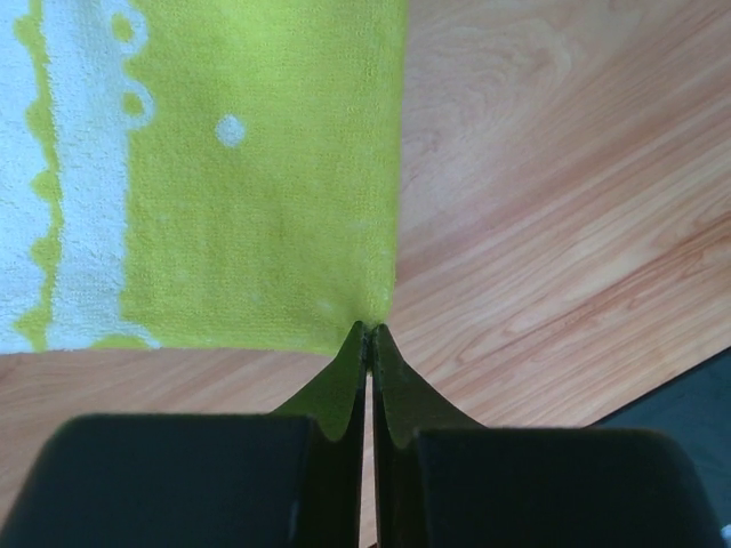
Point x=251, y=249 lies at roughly 154 millimeters from the camera.
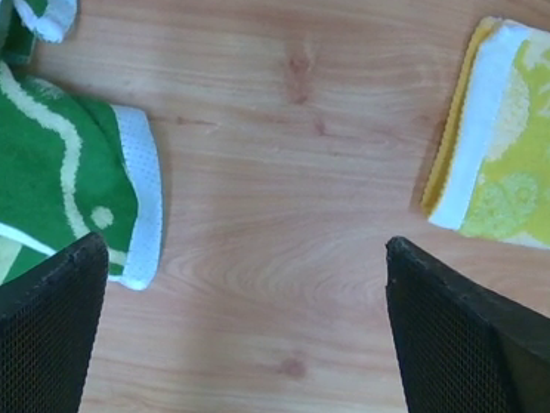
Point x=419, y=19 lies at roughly 312 millimeters from the camera.
